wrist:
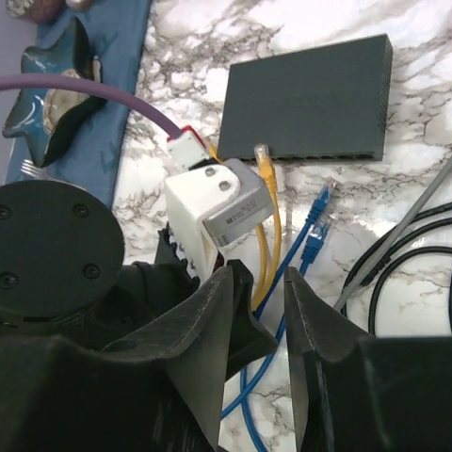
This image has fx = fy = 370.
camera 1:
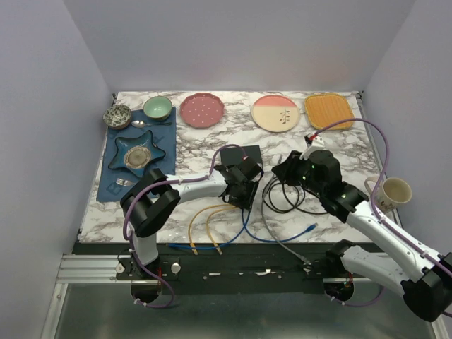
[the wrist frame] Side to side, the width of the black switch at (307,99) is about 0.10m.
